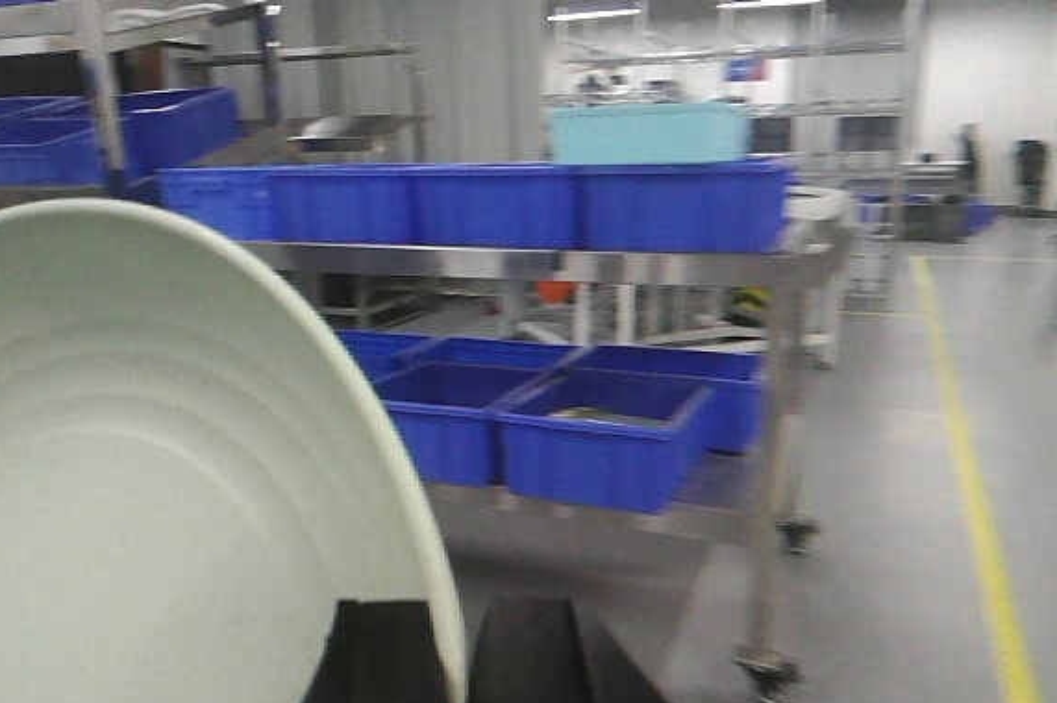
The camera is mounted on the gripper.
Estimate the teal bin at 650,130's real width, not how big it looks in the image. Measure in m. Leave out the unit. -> 0.096
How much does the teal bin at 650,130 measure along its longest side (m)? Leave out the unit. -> 0.330
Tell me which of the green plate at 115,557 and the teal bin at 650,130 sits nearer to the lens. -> green plate
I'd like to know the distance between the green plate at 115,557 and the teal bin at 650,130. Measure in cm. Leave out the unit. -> 147.7
